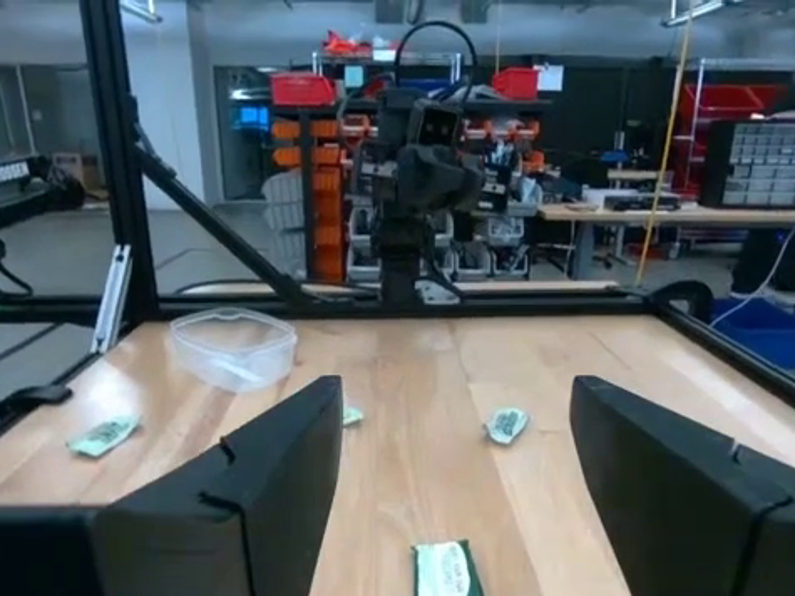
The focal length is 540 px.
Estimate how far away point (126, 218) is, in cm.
70.8
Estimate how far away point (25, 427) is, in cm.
47.6
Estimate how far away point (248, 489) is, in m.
0.062
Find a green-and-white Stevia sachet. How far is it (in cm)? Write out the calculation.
Position in the image: (446, 575)
Edges: (416, 573), (476, 570)
Span in pixels = √((476 − 416)² + (573 − 570)²) = 60 px
Physical span ≈ 3.6 cm
Depth = focal length × physical span / span in pixels = 540 × 3.6 / 60 = 32.4 cm
